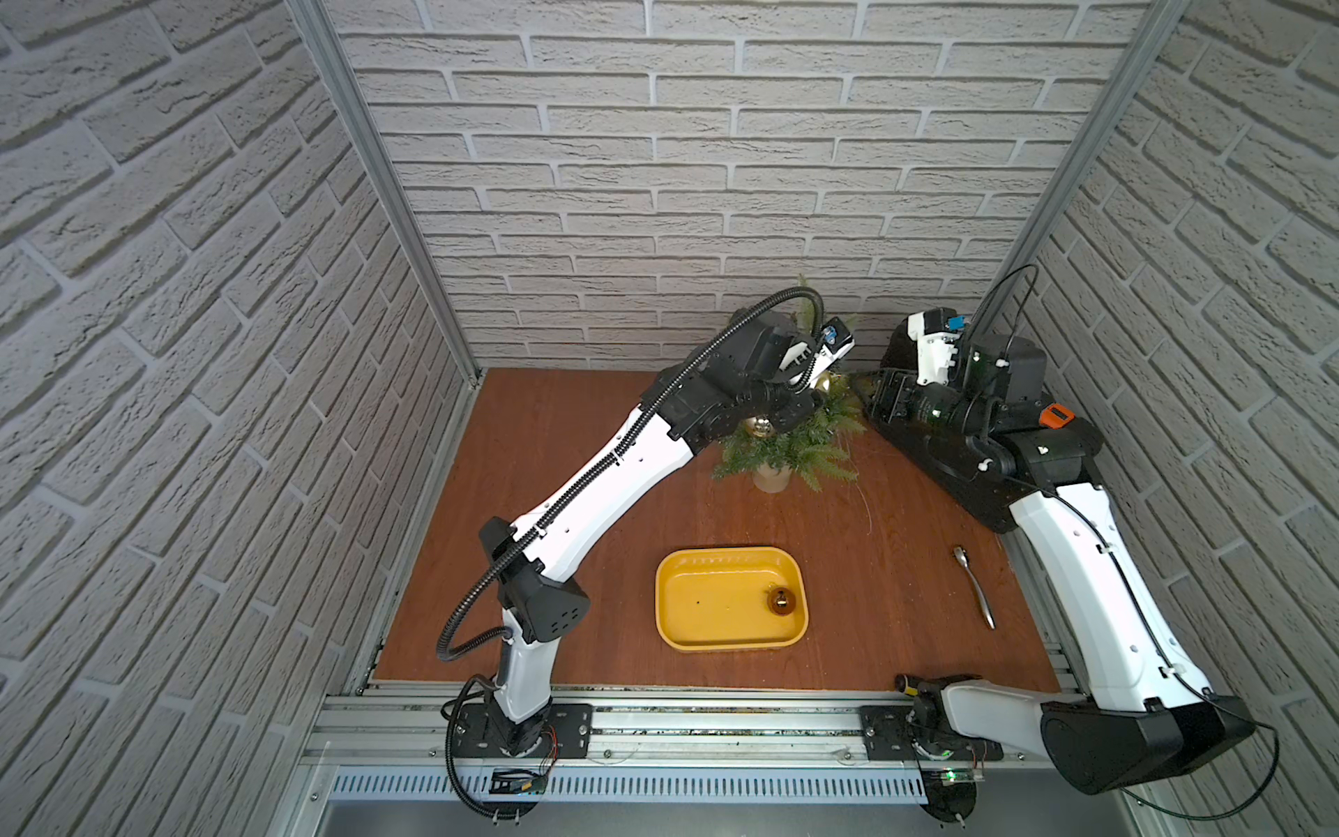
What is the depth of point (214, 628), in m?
0.591
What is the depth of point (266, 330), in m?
0.650
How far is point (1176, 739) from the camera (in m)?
0.368
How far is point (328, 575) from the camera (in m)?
0.779
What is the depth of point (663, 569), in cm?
85.9
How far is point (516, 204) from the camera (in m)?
0.948
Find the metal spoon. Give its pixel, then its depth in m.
(962, 554), 0.921 m
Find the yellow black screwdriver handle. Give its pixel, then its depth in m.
(909, 685), 0.780 m
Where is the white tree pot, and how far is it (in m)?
(767, 481), 1.003 m
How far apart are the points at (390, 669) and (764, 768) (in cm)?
60.5
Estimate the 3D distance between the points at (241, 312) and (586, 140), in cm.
56.2
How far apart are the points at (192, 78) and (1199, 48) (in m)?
1.227
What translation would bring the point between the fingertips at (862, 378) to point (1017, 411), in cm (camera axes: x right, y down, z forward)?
8.8, 5.2, -19.8
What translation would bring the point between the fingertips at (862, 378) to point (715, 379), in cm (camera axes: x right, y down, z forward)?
-21.4, 1.7, -17.6
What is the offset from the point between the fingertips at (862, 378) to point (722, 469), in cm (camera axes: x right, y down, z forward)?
-18.1, 14.8, 22.9
